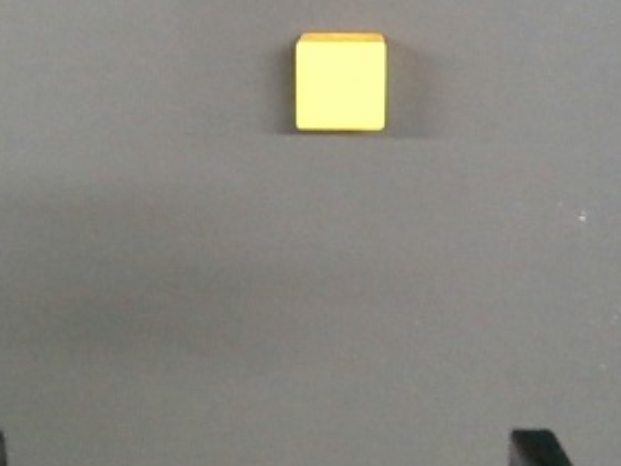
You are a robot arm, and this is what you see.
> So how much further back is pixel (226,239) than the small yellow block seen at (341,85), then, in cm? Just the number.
8.1
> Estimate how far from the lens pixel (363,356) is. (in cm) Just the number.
58.2
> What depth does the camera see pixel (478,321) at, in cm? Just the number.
57.2
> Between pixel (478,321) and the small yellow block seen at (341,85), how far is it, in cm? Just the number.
19.3
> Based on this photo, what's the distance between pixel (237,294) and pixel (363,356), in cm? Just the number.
9.4
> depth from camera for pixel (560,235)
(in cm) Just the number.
55.2
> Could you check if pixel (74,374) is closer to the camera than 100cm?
yes
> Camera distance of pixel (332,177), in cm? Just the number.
54.4
